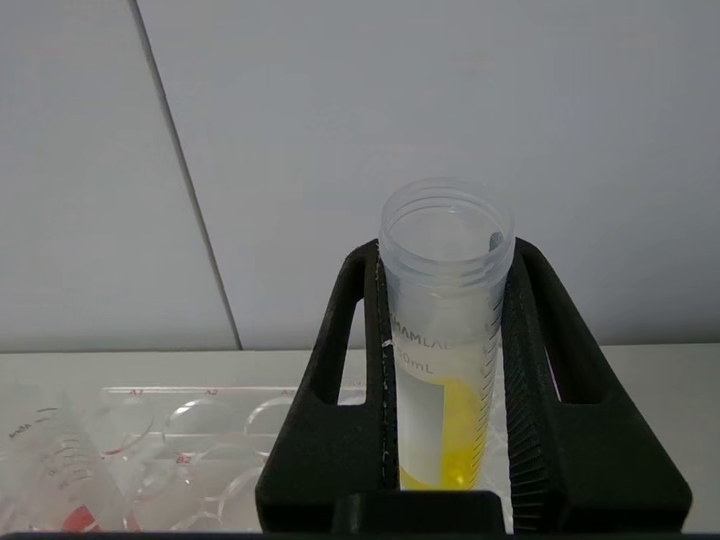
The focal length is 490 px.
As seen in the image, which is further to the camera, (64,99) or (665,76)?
(64,99)

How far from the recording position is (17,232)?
1.090ft

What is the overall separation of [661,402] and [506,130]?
7.81 inches

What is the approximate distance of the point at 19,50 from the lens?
0.265m

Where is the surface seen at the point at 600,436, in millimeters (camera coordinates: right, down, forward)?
(50, 34, 96)

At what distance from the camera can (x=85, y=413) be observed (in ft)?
1.085

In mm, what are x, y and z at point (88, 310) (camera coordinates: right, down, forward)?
(-194, 30, 368)

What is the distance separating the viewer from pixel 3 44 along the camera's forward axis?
0.868 feet

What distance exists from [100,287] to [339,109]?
0.214m

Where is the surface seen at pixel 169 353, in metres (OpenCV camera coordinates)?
(-0.139, 0.062, 0.373)

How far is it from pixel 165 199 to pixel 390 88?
0.505 ft

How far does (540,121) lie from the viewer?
10.48 inches

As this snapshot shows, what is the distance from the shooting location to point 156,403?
267mm

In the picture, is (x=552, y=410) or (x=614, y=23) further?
(x=614, y=23)

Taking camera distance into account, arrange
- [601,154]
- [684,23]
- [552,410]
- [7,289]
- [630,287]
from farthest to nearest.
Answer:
1. [7,289]
2. [630,287]
3. [601,154]
4. [684,23]
5. [552,410]

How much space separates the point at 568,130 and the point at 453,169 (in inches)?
2.69

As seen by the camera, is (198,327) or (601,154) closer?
(601,154)

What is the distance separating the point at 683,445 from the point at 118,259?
374 millimetres

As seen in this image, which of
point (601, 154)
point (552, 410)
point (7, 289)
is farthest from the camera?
point (7, 289)

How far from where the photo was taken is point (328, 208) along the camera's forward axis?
0.307 m

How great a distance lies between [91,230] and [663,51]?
0.352 meters

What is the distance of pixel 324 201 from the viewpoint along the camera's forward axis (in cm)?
30.4

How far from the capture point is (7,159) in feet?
0.993
